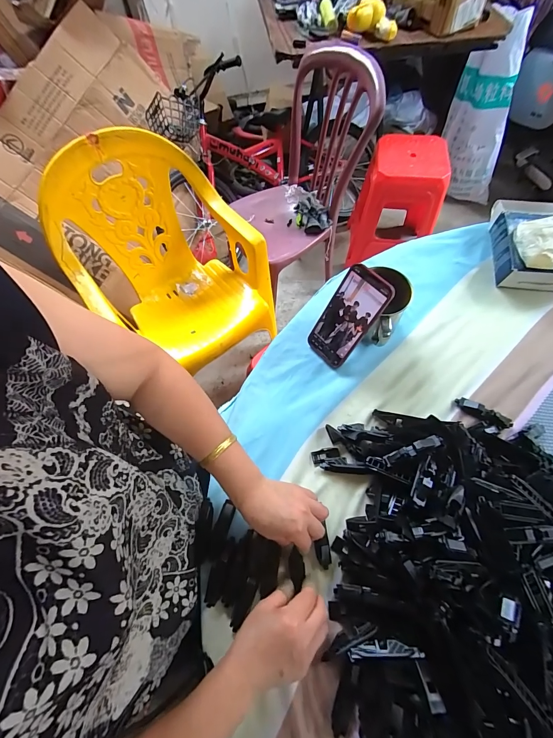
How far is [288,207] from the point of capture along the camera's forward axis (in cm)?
131.3

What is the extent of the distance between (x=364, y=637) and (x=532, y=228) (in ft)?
2.219

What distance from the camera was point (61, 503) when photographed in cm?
18.8

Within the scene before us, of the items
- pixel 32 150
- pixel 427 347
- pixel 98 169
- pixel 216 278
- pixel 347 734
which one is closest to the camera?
pixel 347 734

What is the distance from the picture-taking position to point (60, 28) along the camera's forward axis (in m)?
1.386

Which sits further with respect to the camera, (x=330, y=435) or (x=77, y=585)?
(x=330, y=435)

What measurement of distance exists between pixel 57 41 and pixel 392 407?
208.3cm

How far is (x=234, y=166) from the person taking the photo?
2.067 m

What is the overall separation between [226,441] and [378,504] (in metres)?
0.230

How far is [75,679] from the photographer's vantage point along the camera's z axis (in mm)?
189

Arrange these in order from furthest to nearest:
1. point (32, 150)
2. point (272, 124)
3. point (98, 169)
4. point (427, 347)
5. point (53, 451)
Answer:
point (272, 124)
point (32, 150)
point (98, 169)
point (427, 347)
point (53, 451)

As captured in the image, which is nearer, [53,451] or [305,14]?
[53,451]

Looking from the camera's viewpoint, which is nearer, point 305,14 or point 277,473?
point 277,473

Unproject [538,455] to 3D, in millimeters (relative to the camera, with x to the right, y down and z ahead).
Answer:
(365, 121, 445)

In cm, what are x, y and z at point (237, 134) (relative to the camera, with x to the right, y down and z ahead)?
(-27.5, -164.1, 224.1)

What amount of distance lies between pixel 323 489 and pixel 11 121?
6.585 feet

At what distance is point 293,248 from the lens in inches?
48.36

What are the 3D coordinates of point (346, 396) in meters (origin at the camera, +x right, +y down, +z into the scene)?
(0.114, 0.045, 0.522)

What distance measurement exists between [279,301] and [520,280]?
3.989ft

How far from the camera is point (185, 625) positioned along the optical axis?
0.354 metres

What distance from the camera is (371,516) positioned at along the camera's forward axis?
43.8cm

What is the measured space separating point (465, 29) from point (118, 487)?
191.6 centimetres

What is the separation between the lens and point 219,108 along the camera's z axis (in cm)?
199.0
